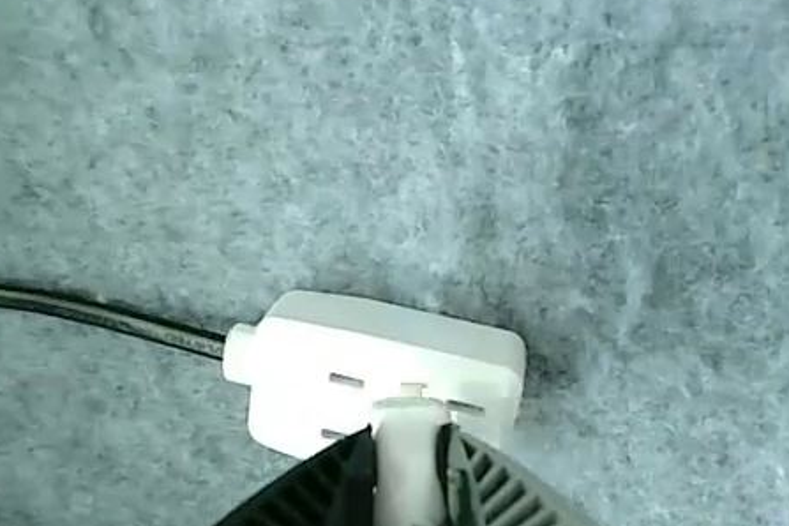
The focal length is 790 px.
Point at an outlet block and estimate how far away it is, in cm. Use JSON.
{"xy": [378, 368], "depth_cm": 15.0}
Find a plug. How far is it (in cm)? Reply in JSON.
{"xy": [413, 502], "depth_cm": 12.5}
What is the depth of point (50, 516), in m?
0.203
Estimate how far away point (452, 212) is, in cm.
15.2
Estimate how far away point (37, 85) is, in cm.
16.0
